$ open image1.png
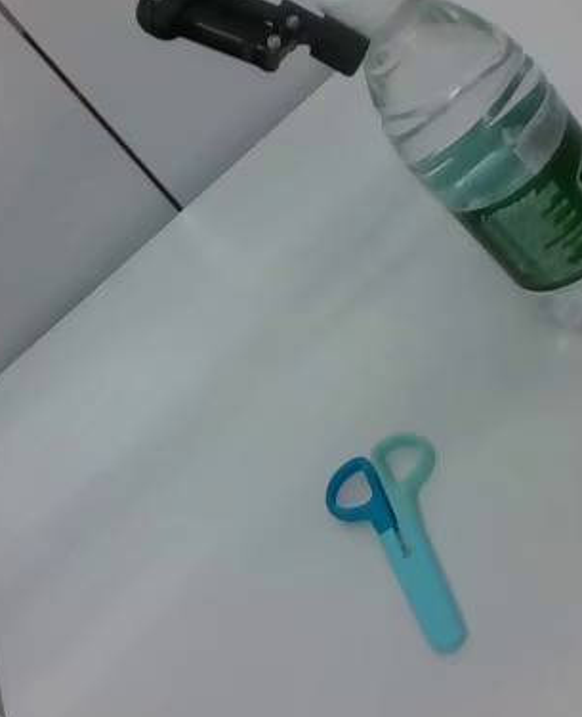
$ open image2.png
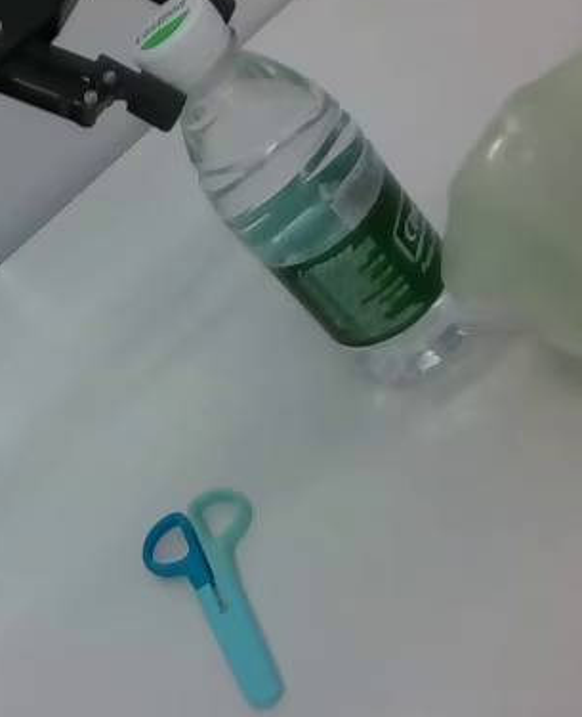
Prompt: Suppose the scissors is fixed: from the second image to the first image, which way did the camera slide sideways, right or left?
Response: left

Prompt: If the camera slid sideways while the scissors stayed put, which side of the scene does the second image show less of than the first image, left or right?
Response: left

